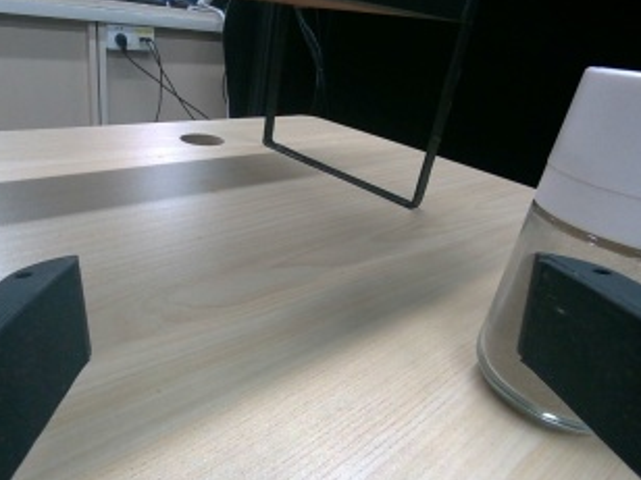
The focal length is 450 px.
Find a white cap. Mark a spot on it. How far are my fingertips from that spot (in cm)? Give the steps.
Where the fingertips would meet: at (305, 265), depth ~ 11.4 cm
White cap: at (623, 185), depth ~ 15.8 cm
Ahead = object depth - fingertip depth = 15.8 - 11.4 = 4.4 cm
Right of the fingertips ~ 11.6 cm
Down from the fingertips ~ -2.5 cm
Distance = sqrt(ahead**2 + right**2 + down**2) = sqrt(4.4**2 + 11.6**2 + (-2.5)**2) = 12.7 cm
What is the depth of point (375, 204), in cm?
43.6
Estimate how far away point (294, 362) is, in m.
0.216
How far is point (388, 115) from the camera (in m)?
1.306
